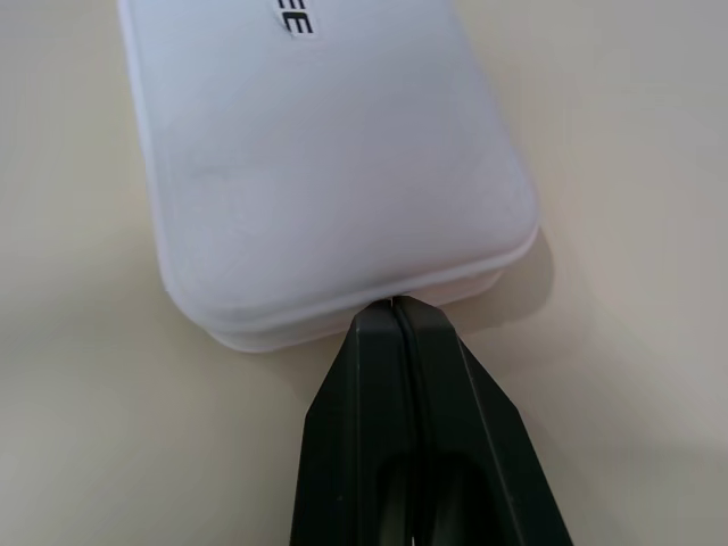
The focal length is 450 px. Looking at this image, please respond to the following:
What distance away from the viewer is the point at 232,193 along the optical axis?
0.087m

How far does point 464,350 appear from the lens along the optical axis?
70 mm

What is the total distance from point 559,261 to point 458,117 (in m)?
0.050

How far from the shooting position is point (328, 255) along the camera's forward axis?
0.084 metres

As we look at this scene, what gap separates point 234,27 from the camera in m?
0.100

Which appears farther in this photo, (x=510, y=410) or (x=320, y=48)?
(x=320, y=48)

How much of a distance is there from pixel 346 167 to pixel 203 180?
28 millimetres

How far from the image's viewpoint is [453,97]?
0.325 feet

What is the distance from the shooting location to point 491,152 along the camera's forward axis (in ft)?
0.314

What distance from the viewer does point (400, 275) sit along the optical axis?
87 mm

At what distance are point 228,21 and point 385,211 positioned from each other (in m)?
0.058

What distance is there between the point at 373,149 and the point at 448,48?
0.034 metres

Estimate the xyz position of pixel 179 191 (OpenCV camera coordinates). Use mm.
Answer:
(-35, -16, 87)

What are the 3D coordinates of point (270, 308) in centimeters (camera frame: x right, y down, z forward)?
(-1.6, 0.7, 8.3)

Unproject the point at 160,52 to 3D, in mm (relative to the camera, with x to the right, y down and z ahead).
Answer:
(-44, -49, 98)

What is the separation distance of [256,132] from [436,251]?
4.4 centimetres

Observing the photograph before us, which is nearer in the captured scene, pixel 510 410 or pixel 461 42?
pixel 510 410

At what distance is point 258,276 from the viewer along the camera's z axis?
3.25 inches

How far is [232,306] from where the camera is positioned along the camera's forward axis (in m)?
0.083
